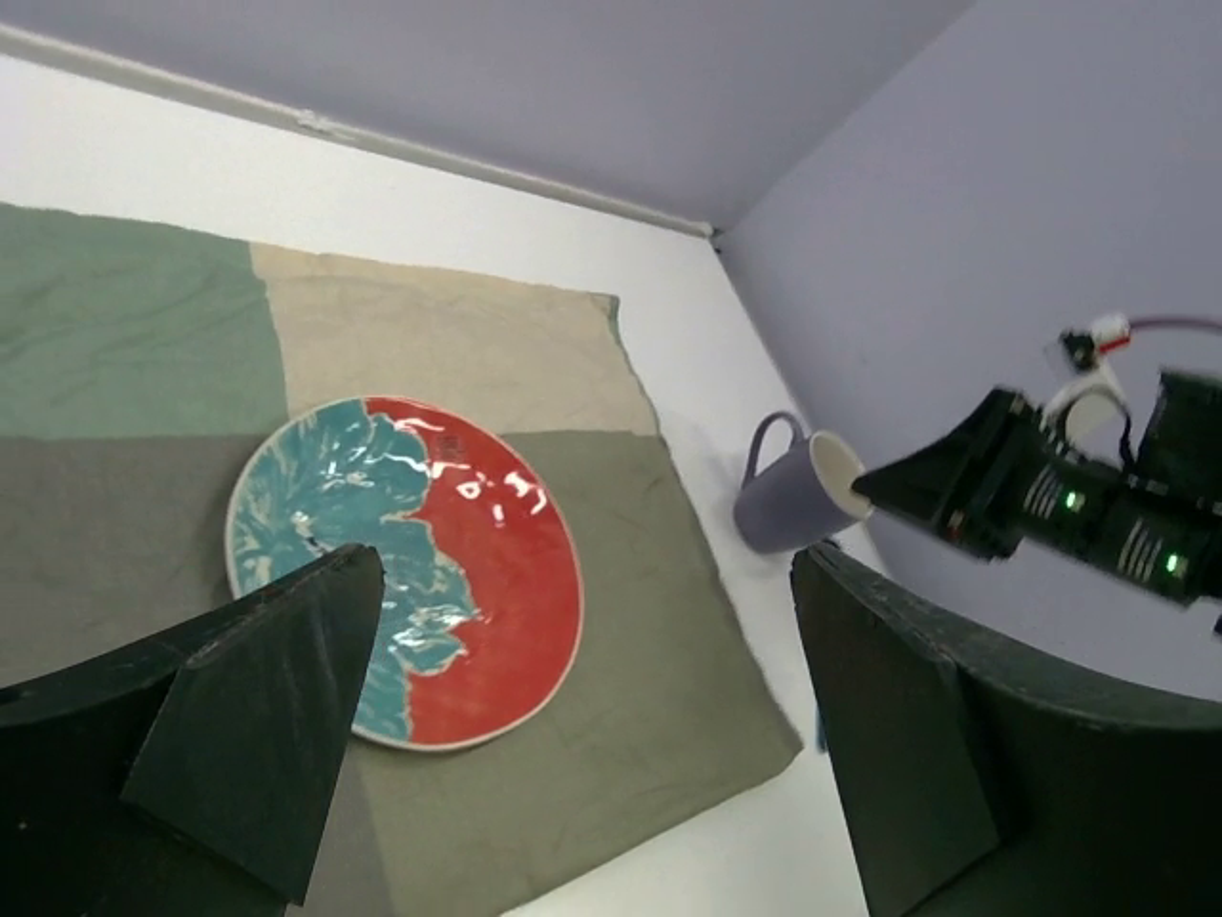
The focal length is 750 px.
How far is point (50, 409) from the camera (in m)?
0.35
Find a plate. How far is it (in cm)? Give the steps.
Position in the image: (396, 476)
Edge pixels: (290, 425), (539, 710)
Apparent size = √((539 − 290)² + (710 − 425)²) = 378 px
Actual size ≈ 21.2 cm
Depth = focal length × actual size / apparent size = 750 × 21.2 / 378 = 42.1 cm
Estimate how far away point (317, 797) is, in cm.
11.6
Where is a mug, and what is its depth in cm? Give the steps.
Position in the image: (799, 501)
Edge pixels: (734, 506), (852, 450)
Apparent size = √((852 − 734)² + (506 − 450)²) = 131 px
Actual size ≈ 11.6 cm
Depth = focal length × actual size / apparent size = 750 × 11.6 / 131 = 66.4 cm
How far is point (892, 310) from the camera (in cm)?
83.4
